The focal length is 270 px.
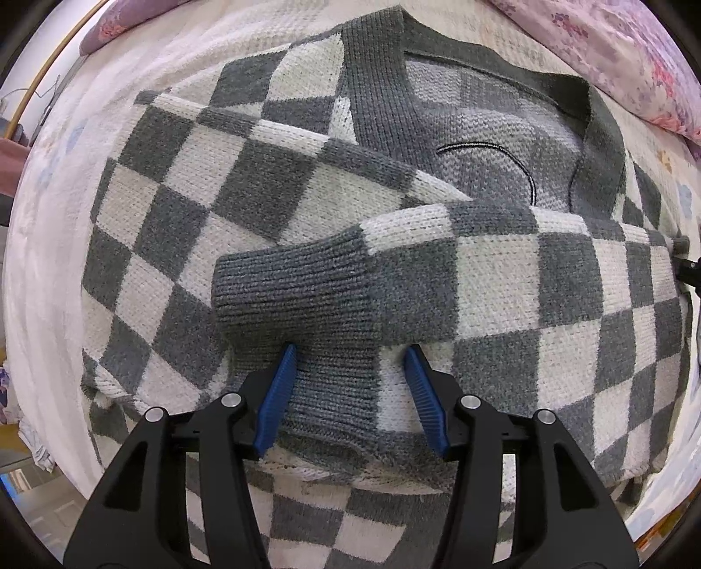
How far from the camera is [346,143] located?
0.418 ft

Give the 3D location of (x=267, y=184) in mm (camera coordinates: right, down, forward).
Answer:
(-44, -54, 132)

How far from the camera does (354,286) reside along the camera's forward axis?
113 millimetres

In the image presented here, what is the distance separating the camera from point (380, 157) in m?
0.13

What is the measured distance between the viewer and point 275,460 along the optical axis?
121 mm

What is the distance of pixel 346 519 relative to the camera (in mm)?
127

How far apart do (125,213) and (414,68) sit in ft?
0.73

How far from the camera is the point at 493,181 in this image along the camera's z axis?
13.0 centimetres

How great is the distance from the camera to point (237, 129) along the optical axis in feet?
0.44

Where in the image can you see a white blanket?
(57, 245)

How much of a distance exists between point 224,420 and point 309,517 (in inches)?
5.13

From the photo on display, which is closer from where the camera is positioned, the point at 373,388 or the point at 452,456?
the point at 452,456

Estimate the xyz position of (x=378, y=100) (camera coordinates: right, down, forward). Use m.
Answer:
(0.017, -0.112, 0.135)

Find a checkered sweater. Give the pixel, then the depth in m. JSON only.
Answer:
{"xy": [307, 210], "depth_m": 0.129}

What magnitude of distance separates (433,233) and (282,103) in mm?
123

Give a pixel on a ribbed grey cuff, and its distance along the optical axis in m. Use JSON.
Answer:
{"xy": [294, 293], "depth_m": 0.116}

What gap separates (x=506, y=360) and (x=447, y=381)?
0.04m

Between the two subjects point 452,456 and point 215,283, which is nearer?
point 452,456

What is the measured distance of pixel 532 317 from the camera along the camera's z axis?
110mm
